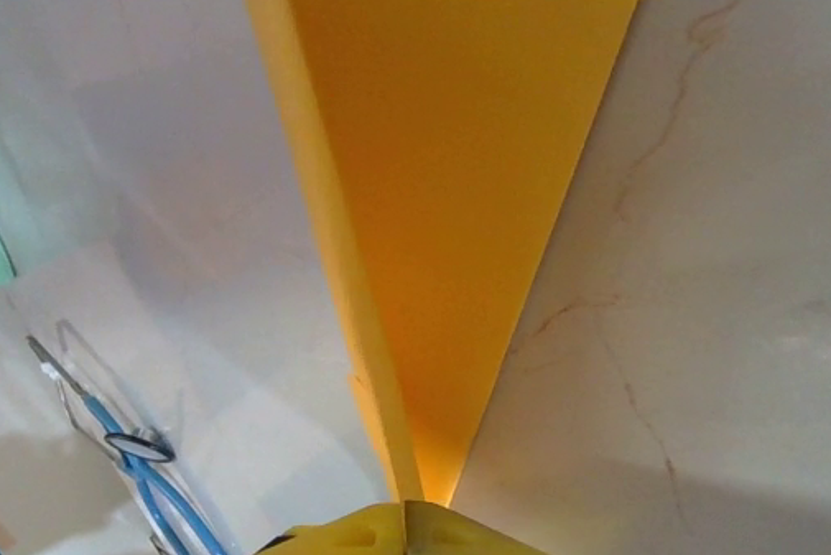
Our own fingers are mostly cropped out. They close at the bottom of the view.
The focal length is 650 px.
- Estimate the distance from the fingertips to the paper plane seen at (450, 190). Reply in plain English.
- I estimate 52 millimetres.
